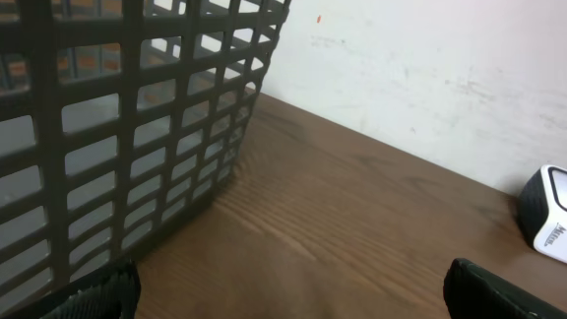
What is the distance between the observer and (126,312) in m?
0.090

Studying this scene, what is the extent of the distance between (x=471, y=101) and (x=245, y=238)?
1.443ft

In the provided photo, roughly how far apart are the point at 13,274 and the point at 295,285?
0.206 m

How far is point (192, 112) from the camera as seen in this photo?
0.211 m

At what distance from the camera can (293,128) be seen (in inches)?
22.01

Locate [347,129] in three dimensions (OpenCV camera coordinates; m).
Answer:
(0.124, -0.058, 0.614)

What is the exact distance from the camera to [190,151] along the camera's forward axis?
230 mm

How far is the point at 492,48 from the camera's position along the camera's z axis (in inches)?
18.95

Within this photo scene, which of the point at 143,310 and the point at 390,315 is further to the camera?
the point at 390,315

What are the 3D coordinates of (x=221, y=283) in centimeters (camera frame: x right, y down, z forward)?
(-5.3, 10.6, 27.5)

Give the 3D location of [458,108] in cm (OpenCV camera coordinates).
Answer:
(29.7, -8.6, 53.5)

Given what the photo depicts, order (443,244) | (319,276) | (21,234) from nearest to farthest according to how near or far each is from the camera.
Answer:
(21,234) → (319,276) → (443,244)

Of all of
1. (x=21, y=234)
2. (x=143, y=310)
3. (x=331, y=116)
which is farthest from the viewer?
(x=331, y=116)

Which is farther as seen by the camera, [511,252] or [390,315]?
[511,252]

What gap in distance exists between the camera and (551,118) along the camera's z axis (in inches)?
19.19

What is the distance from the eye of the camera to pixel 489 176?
55.9cm

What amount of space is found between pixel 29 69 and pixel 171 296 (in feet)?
0.663

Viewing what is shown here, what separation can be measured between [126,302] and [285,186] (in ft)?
1.069

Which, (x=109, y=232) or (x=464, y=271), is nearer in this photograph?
(x=464, y=271)

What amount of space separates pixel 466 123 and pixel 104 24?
0.565m

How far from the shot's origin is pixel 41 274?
164 millimetres

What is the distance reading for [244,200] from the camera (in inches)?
14.57

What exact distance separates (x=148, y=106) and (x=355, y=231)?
0.919 feet
